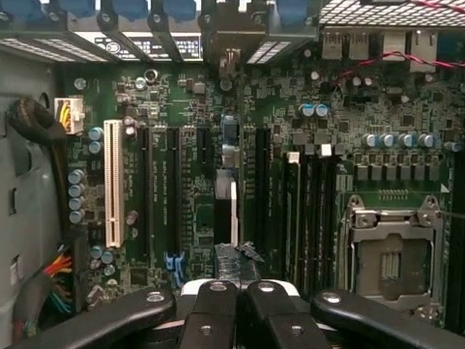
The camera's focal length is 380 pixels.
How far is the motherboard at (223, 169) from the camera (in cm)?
27.1
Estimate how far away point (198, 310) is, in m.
0.09
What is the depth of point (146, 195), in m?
0.26
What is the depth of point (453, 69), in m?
0.27
